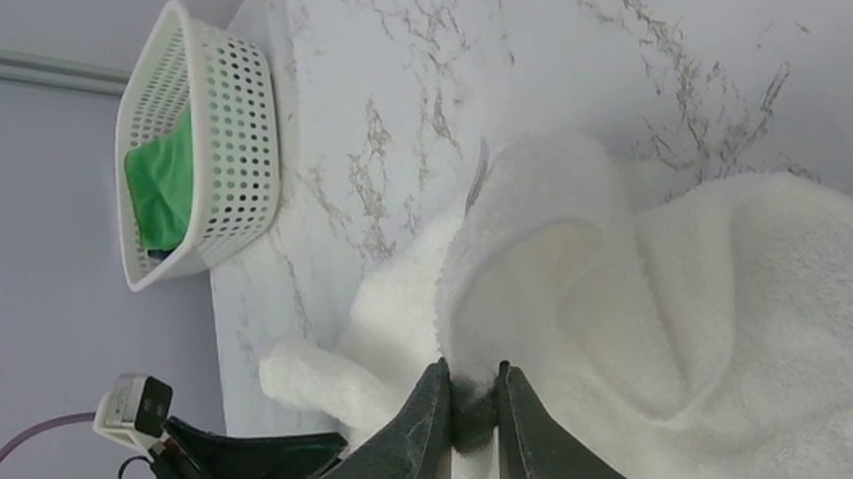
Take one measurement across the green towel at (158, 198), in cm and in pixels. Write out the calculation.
Physical span: about 13.6 cm
Edge pixels: (158, 139), (158, 248)
Span in the image = 248 - 139 = 109 px
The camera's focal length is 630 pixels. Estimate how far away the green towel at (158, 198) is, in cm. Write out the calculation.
Depth = focal length * physical span / span in the image = 630 * 13.6 / 109 = 78.6 cm
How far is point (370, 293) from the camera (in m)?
0.404
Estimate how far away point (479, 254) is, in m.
0.150
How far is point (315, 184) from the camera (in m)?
0.552
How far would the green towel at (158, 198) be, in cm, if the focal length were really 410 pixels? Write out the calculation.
Depth = focal length * physical span / span in the image = 410 * 13.6 / 109 = 51.2 cm
